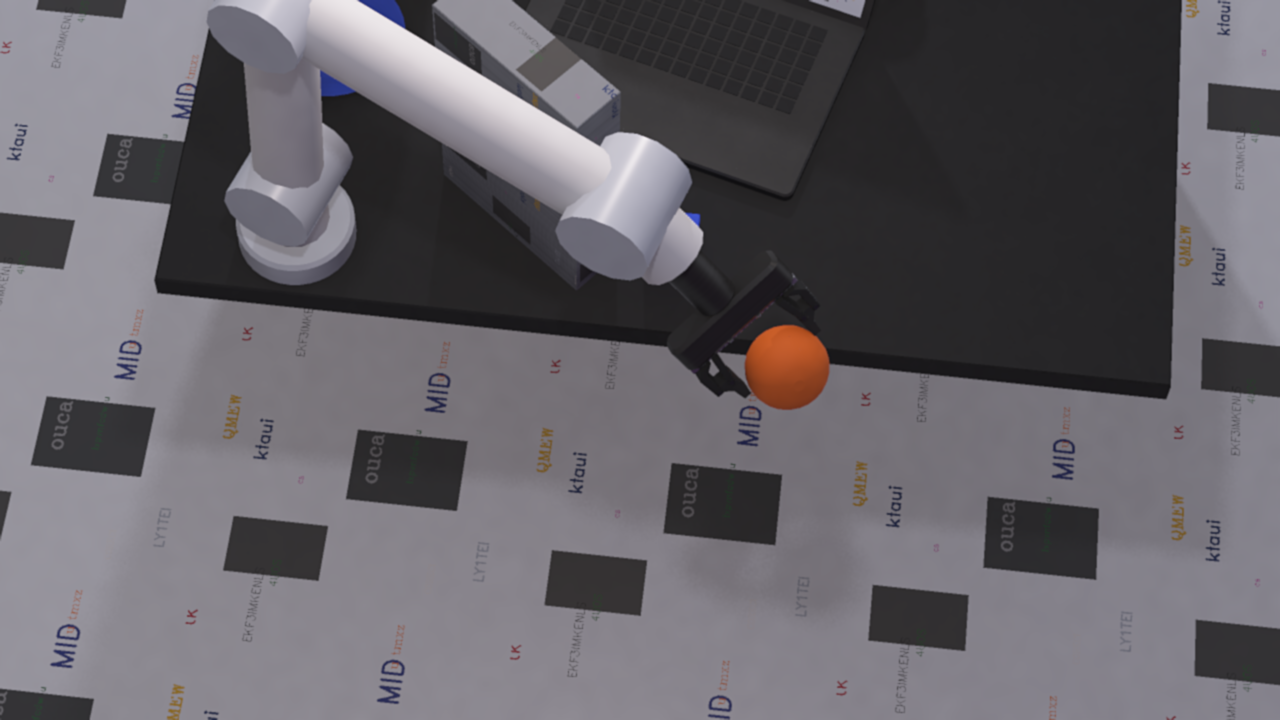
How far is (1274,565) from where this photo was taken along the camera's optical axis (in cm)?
365.4

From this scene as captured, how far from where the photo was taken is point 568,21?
3.108 m

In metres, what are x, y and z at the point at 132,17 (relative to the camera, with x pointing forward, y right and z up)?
(4.006, -0.672, 0.453)

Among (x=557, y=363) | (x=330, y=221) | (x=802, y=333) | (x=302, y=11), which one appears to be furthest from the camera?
(x=557, y=363)

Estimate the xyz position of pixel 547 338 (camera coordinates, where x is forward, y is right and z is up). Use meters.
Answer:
(3.785, -0.116, 0.027)

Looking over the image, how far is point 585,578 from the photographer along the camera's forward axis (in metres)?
3.628

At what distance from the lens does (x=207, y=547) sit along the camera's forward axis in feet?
11.937

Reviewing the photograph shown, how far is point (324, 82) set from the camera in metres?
3.070

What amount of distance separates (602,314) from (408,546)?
0.777 metres

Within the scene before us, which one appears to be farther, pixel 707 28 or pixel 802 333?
pixel 707 28

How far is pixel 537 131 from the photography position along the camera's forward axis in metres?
2.621

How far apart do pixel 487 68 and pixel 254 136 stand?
0.225 meters

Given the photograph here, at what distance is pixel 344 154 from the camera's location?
2.896 m

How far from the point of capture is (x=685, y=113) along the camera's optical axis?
3.057 m

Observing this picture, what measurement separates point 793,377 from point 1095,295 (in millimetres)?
397

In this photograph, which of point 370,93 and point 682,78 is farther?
point 682,78

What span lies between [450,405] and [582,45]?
0.766m

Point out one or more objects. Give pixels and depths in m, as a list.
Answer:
- laptop (720,75): 3.080 m
